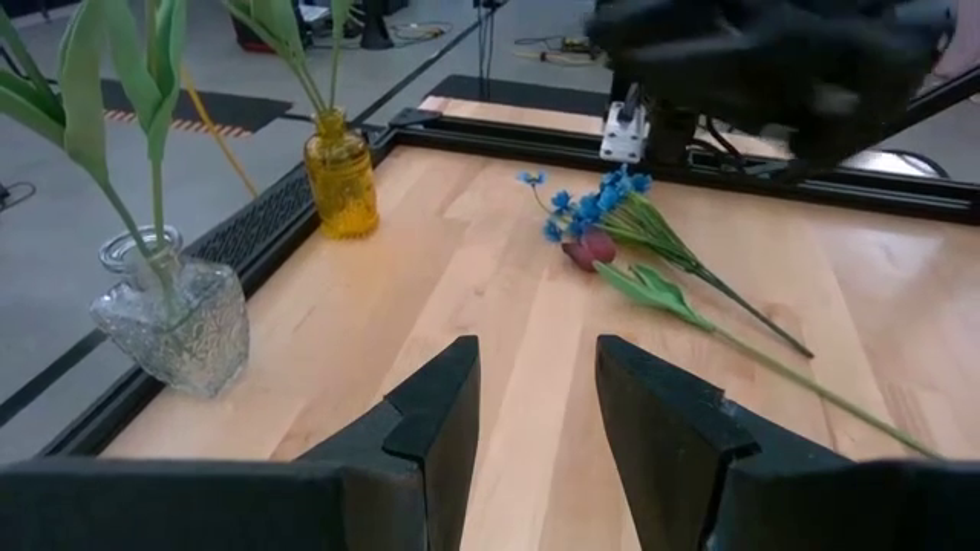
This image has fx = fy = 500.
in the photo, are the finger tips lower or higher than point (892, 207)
Lower

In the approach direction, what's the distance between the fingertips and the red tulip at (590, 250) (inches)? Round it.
About 15 inches

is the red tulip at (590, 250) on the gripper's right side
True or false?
True

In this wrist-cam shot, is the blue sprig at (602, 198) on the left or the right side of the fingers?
Right

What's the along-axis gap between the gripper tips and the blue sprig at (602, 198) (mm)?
About 421 millimeters

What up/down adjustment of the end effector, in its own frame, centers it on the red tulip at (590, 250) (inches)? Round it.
3 inches down

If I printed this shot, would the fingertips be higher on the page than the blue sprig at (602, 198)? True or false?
False

